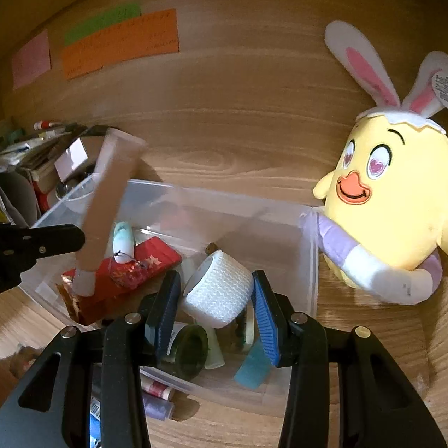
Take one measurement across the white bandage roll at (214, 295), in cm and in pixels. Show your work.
Real span ≈ 3.6 cm
Opposite edges: (195, 320), (240, 263)
Span in the image = √((240 − 195)² + (320 − 263)²) = 73 px
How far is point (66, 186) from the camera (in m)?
0.26
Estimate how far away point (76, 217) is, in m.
0.23
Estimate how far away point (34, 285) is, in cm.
16.7
